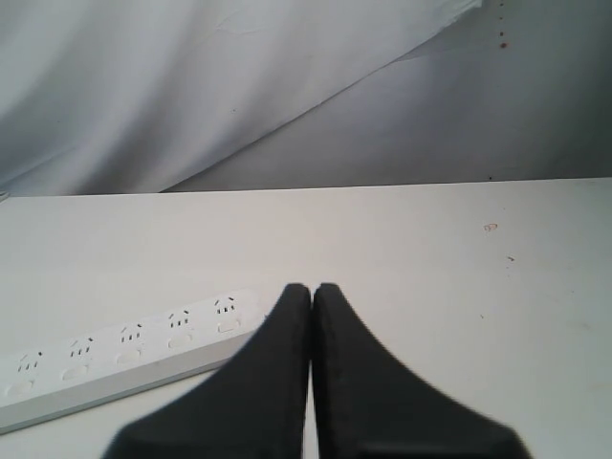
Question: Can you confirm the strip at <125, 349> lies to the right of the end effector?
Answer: Nope

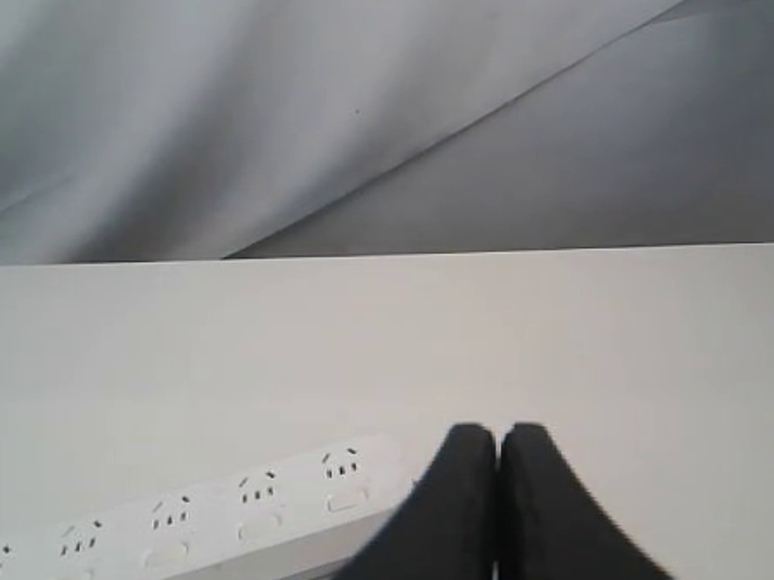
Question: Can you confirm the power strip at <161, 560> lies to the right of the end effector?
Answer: Nope

